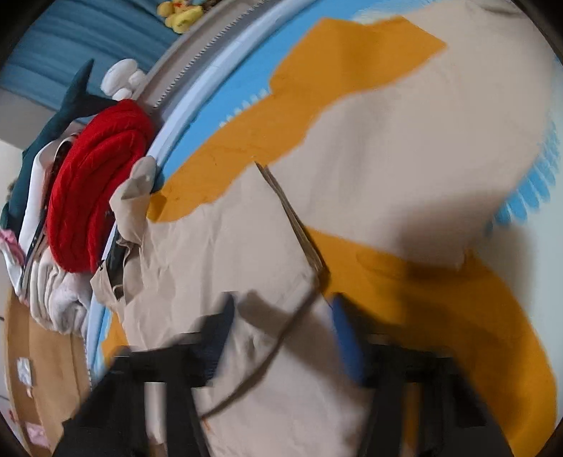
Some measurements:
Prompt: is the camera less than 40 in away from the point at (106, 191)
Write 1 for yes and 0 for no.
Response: 1

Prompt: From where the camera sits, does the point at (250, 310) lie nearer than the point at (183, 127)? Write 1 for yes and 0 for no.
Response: 1

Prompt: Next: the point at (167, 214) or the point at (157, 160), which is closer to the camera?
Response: The point at (167, 214), it seems.

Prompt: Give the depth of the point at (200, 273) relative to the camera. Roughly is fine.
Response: Close to 7 in.

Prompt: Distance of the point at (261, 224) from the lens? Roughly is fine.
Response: The point at (261, 224) sits about 6 in away.

